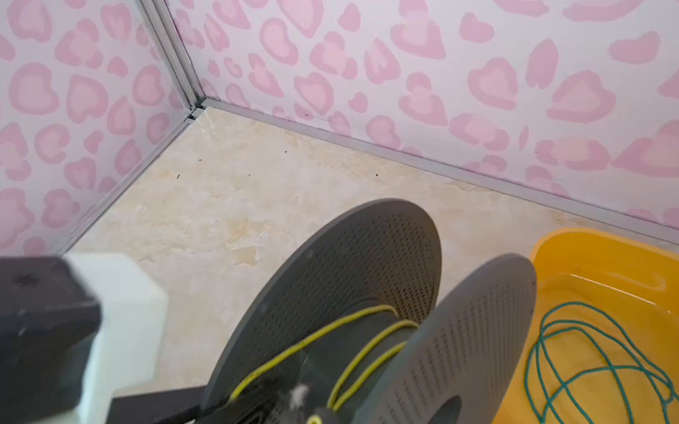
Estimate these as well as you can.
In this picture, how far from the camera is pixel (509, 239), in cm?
It's 51.6 cm away.
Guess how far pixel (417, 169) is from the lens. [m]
It's about 0.599 m away.
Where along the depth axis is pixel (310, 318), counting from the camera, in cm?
20.2 cm.
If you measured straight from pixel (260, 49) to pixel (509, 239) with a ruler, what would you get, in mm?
About 445 mm, straight-line.
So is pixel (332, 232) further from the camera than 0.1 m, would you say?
Yep
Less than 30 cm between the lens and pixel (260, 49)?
Nope
